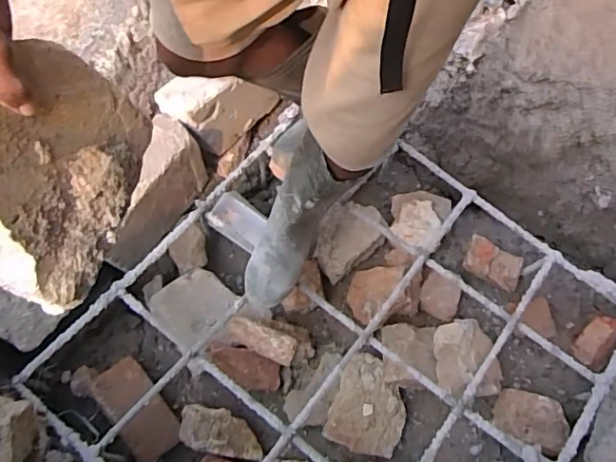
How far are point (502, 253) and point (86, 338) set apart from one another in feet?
3.201

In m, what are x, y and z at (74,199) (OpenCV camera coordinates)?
(-0.232, -0.032, 0.546)

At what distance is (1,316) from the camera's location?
38.64 inches

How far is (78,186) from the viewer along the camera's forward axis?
539 millimetres

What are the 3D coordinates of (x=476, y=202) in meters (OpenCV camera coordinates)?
(0.381, -0.063, 1.221)

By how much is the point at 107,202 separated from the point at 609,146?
1.100 meters

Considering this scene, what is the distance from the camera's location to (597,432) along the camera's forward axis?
3.577 feet

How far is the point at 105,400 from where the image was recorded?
3.536 feet

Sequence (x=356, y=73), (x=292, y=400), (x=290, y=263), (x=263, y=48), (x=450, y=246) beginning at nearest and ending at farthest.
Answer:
(x=356, y=73), (x=263, y=48), (x=290, y=263), (x=292, y=400), (x=450, y=246)

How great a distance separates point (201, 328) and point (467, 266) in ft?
2.080

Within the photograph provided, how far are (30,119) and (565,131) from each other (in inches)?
43.58

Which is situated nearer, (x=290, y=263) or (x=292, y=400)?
(x=290, y=263)

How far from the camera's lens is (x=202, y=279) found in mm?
1222

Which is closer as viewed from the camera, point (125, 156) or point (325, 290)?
point (125, 156)

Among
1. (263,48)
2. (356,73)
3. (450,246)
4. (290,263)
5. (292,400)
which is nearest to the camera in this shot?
(356,73)

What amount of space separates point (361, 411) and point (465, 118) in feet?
2.299

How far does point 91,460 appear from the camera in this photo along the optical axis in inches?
37.62

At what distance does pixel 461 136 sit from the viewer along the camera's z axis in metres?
1.283

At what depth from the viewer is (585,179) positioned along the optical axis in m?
1.246

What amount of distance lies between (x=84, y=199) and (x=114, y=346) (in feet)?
2.631

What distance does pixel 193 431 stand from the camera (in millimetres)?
1088

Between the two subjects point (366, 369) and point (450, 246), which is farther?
point (450, 246)

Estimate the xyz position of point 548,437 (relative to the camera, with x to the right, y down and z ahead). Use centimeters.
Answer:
(50.0, 42.9, 111.6)
